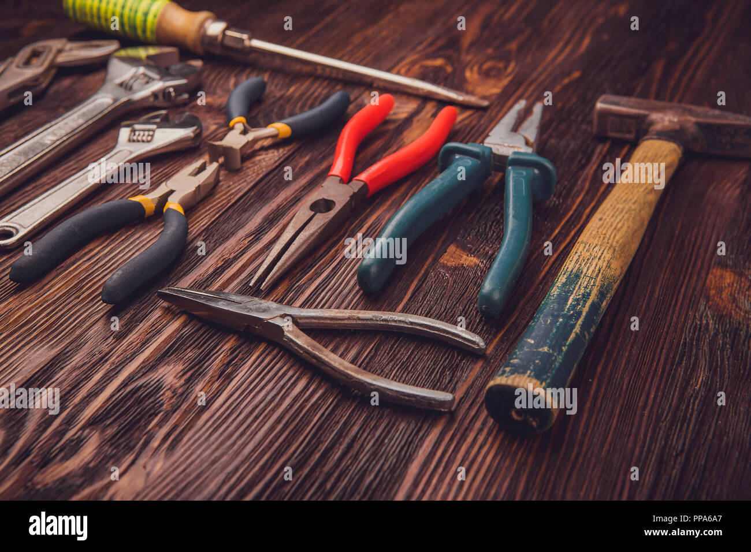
Q: Find the distance between the teal plastic grip located at (515, 226) and the camera.
A: 42 cm
